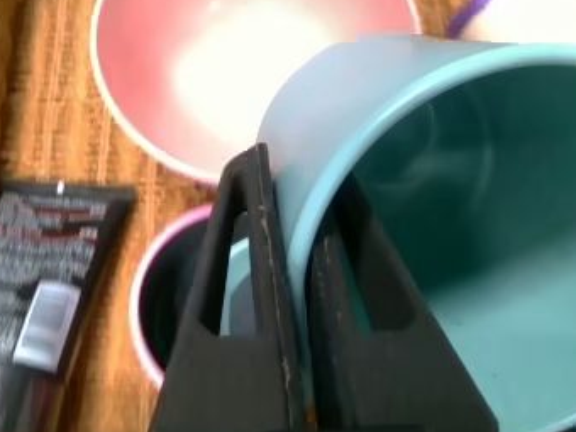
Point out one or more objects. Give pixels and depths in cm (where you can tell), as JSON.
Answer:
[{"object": "mug", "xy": [520, 221]}, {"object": "pink pan", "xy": [149, 297], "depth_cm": 22.9}]

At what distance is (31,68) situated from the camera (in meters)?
0.31

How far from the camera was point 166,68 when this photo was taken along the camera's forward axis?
0.943 ft

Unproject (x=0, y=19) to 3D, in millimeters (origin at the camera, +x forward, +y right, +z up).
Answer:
(295, -166, 113)

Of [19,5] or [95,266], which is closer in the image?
[95,266]

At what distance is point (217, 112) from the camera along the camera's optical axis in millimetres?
297

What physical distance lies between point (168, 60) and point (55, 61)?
7.8 centimetres

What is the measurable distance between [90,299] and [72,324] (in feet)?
0.05

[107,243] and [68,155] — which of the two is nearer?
[107,243]

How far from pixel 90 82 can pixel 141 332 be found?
168mm

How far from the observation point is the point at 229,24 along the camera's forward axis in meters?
0.31

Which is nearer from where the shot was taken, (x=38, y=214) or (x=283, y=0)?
(x=38, y=214)

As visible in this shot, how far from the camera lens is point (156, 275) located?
23.2 cm

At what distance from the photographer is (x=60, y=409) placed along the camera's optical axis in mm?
241

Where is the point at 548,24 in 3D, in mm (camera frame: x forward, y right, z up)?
(276, 127, 95)

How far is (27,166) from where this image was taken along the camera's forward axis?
0.959 ft

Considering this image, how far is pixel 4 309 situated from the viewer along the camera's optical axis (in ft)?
0.77

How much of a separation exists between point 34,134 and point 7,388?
0.14m
